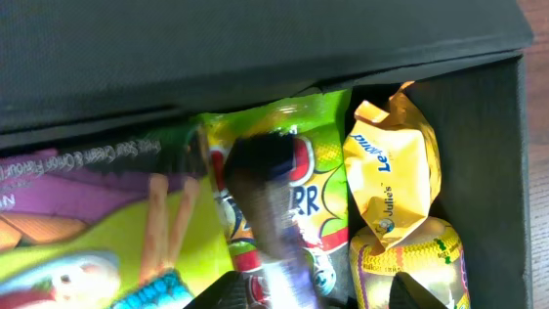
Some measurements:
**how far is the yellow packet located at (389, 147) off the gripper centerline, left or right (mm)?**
right 33

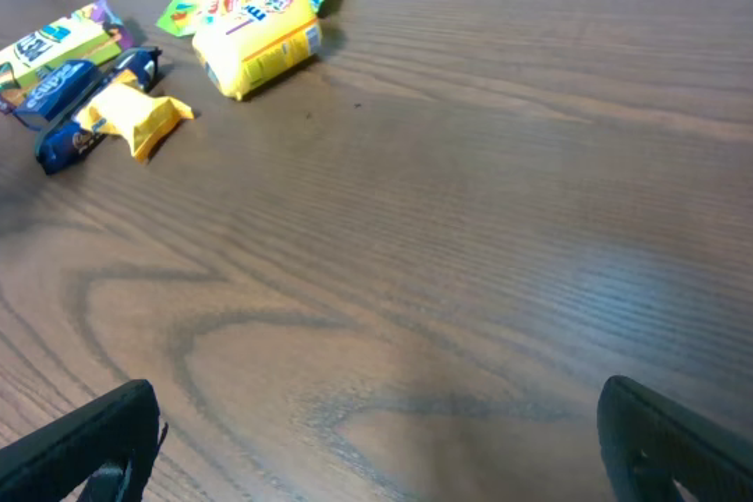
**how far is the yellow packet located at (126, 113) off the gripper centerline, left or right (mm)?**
left 188

